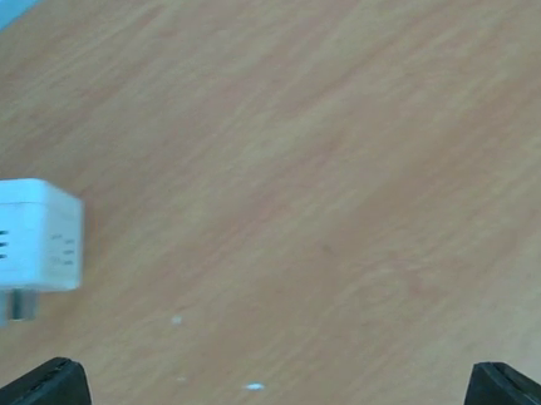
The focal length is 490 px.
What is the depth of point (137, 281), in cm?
30.4
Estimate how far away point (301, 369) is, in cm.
28.4
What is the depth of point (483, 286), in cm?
28.6
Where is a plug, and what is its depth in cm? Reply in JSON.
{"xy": [11, 233], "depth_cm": 25.7}
